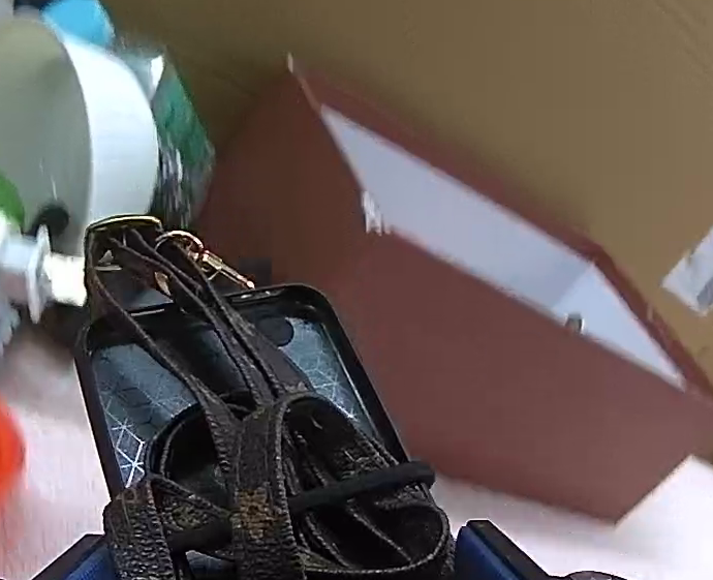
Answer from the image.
Question: Give the depth of the spot at (558, 241) relative to the camera.
[1] 1.226 m [2] 0.561 m
Answer: 2

Question: What depth does the camera see the spot at (532, 516) at?
[1] 0.185 m [2] 0.628 m [3] 0.418 m [4] 0.278 m
Answer: 3

Question: Tell me the distance between the camera and the spot at (307, 22).
[1] 0.103 m [2] 0.050 m [3] 0.443 m [4] 0.214 m
Answer: 3

Question: Depth of the spot at (698, 519) from the viewer?
[1] 0.131 m [2] 0.582 m [3] 0.062 m [4] 0.276 m
Answer: 2

Question: How far is the spot at (698, 519) to the spot at (379, 181)?
[1] 0.180 m [2] 0.384 m
Answer: 2

Question: Tell me how far into the scene the spot at (187, 436) sits, measured from the camera.
[1] 0.072 m [2] 0.157 m [3] 0.342 m [4] 0.748 m
Answer: 2

Question: which is nearer, the spot at (334, 211) or the spot at (379, 181)
[1] the spot at (334, 211) [2] the spot at (379, 181)
Answer: 1

